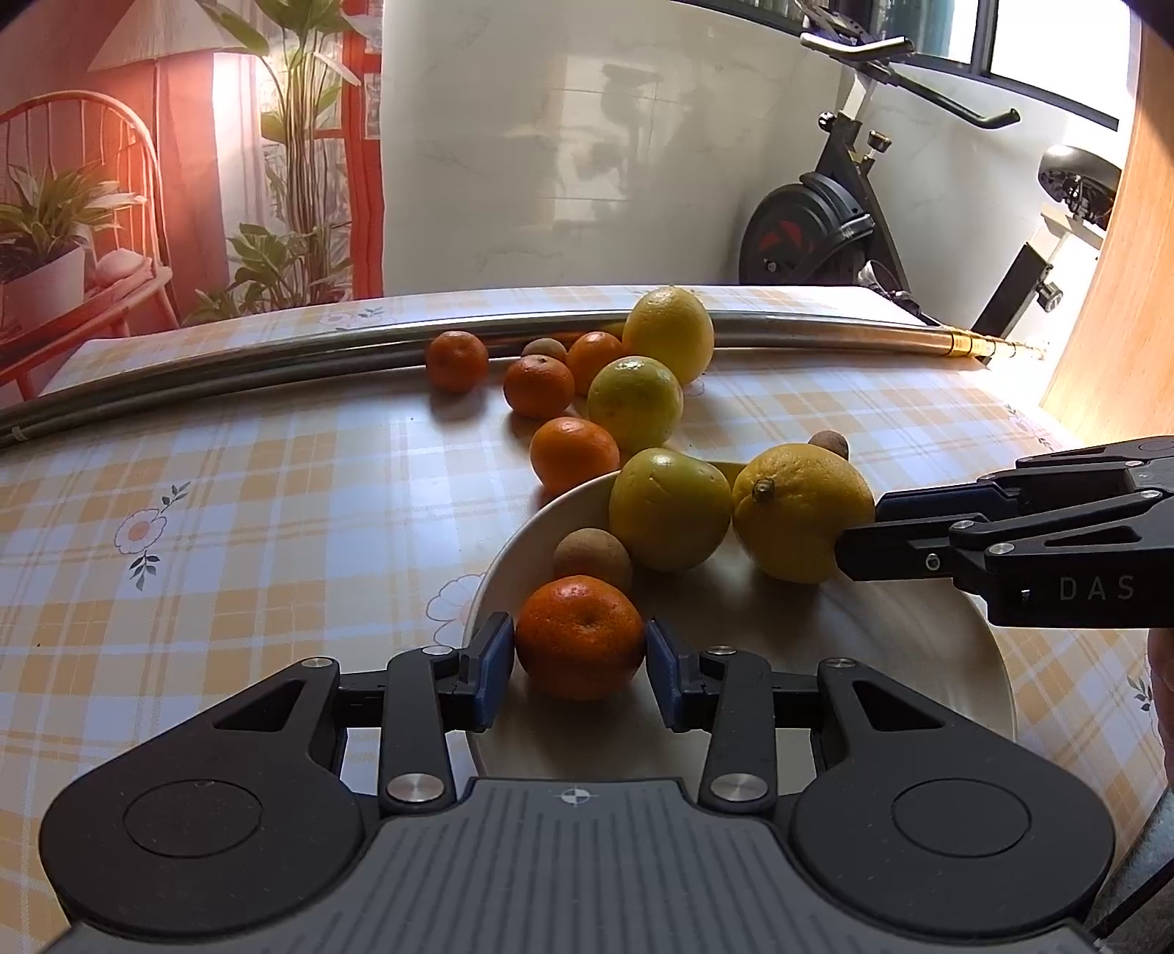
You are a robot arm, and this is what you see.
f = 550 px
Tell me which of the mandarin at pixel (577, 634) and the plate sits nearer to the lens.
the mandarin

narrower than 20 millimeters, the mandarin at pixel (577, 634)?
no

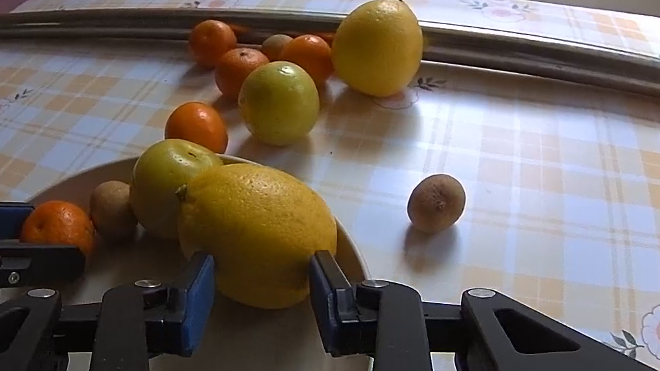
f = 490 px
Tell me which of the kiwi at pixel (434, 205) and the big lemon at pixel (376, 49) sits nearer to the lens.
the kiwi

narrower than 30 millimeters, the big lemon at pixel (376, 49)?
no

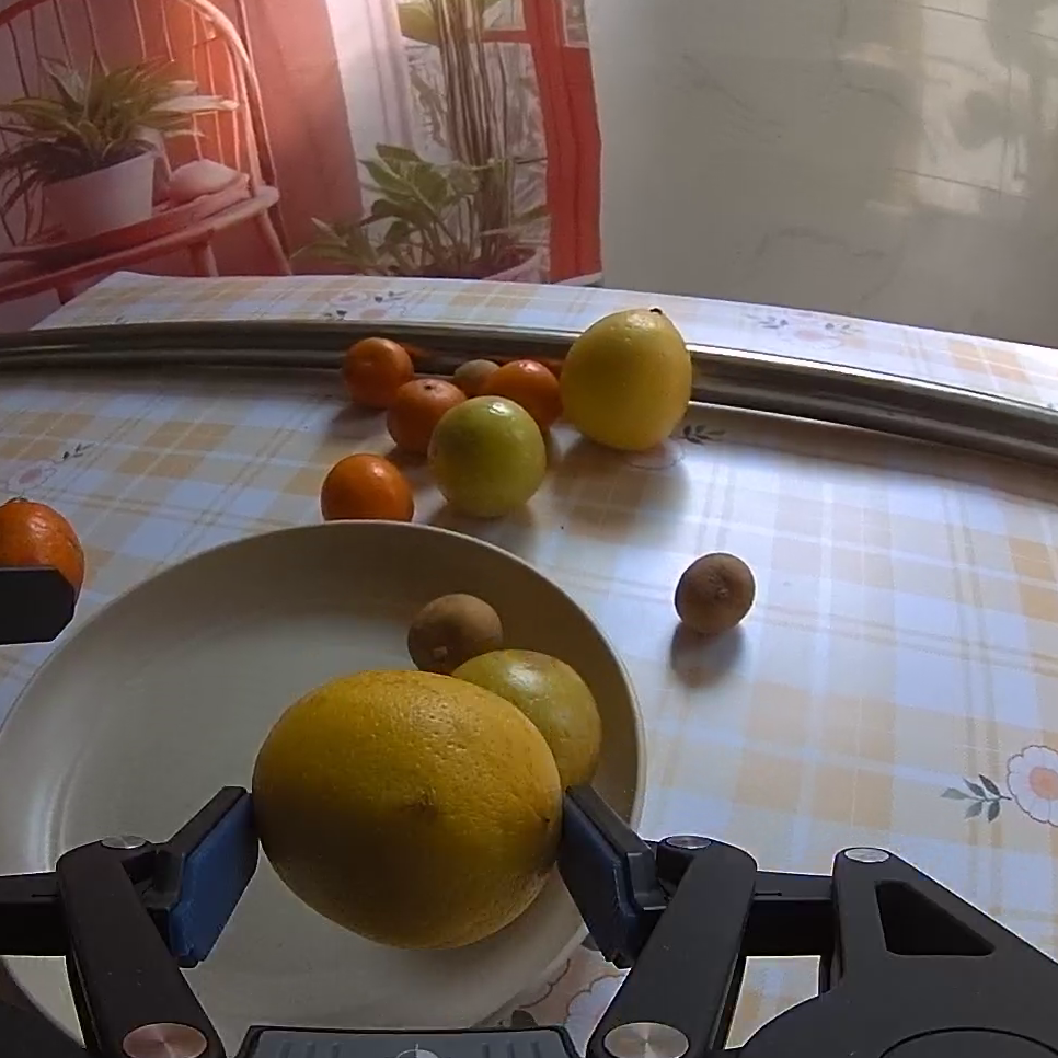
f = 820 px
Tell me which of the kiwi at pixel (453, 630) and the big lemon at pixel (404, 797) sits nearer to the lens.
the big lemon

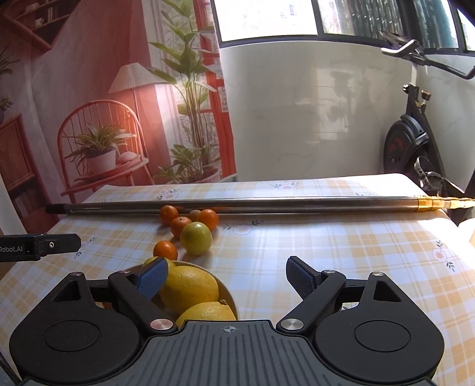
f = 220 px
Tell me which of the long metal pole and the green fruit at pixel (196, 239) sits nearer to the lens.
the green fruit

